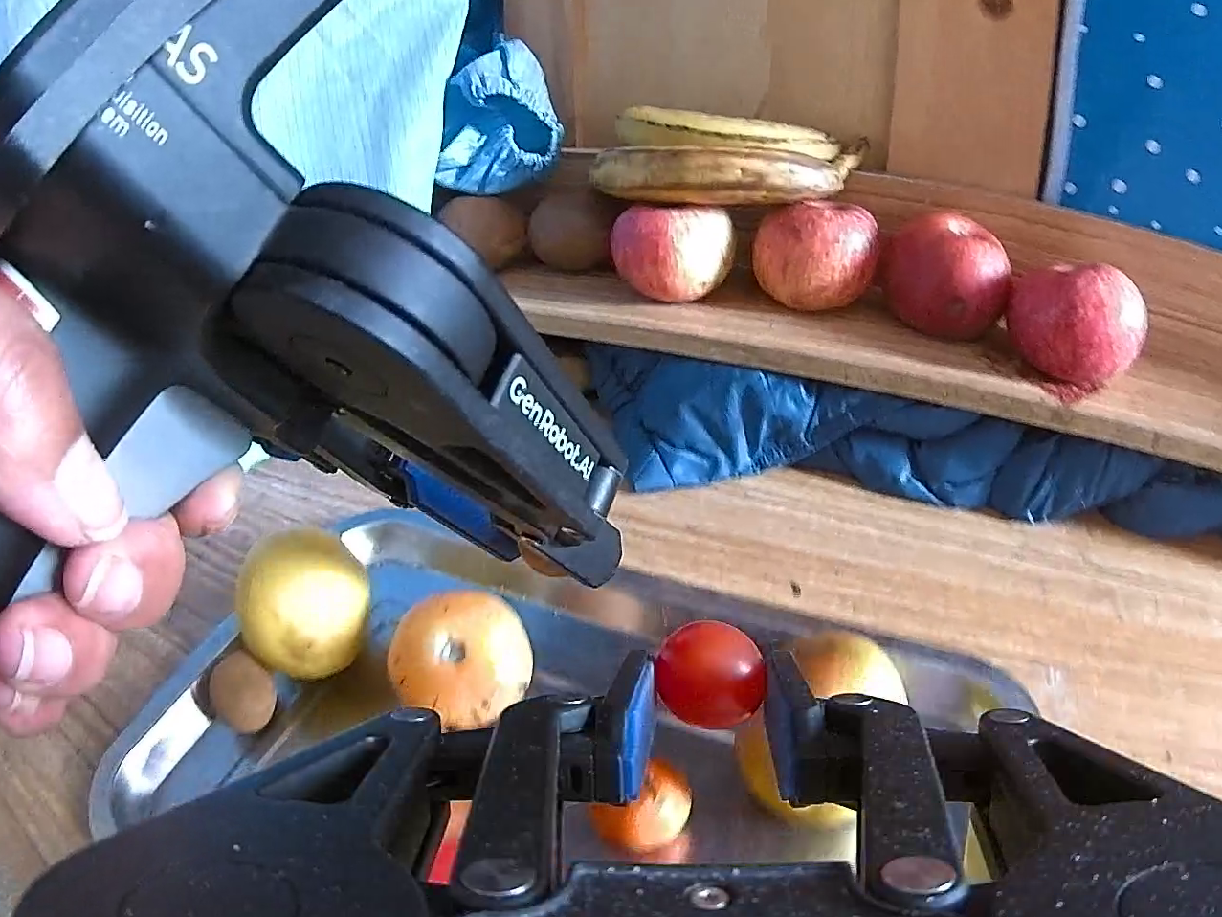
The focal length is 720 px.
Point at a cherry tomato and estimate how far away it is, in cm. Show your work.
Position in the image: (709, 674)
Opposite edges: (710, 620), (710, 729)
Size in the image = 729 - 620 = 109 px
Actual size ≈ 2.2 cm
Depth = focal length · actual size / size in the image = 720 · 2.2 / 109 = 14.5 cm
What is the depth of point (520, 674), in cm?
22.3
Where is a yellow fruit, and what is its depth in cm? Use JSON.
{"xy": [302, 602], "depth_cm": 21.4}
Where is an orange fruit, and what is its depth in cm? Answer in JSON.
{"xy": [460, 658], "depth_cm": 21.5}
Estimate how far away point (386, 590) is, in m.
0.284
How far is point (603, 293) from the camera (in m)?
0.386
